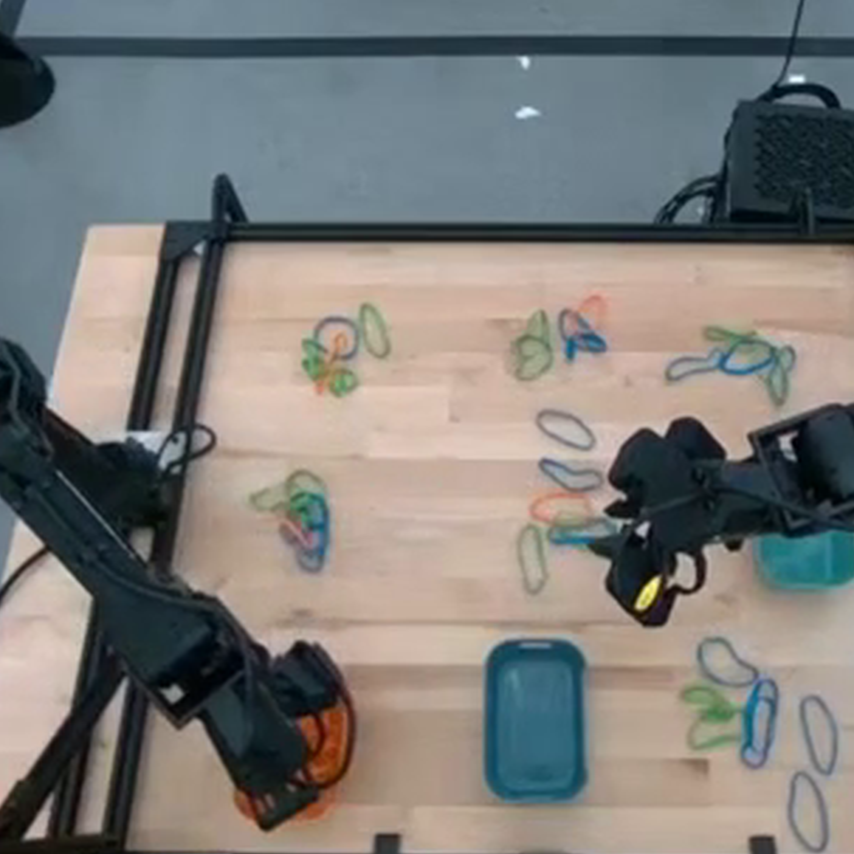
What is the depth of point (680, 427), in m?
0.79
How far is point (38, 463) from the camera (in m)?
0.64
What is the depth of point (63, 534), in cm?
64.9
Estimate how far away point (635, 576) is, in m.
0.69
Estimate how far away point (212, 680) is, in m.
0.69
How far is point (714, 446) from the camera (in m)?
0.80
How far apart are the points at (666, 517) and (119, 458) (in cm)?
56.9
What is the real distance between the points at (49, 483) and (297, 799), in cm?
33.2
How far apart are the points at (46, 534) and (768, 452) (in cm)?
52.2
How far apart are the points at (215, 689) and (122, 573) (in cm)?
11.5
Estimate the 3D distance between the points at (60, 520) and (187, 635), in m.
0.12
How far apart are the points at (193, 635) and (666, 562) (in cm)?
37.1
